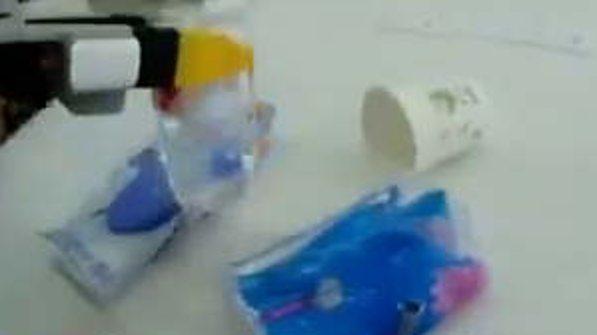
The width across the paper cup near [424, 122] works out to 54 millimetres.
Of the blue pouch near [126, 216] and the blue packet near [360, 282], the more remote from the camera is the blue pouch.
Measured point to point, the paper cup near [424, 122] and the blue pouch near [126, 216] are 237 millimetres apart.
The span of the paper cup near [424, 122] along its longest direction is 87 millimetres.
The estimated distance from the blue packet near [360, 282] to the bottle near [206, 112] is 120 millimetres.
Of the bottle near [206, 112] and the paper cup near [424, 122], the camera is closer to the bottle.
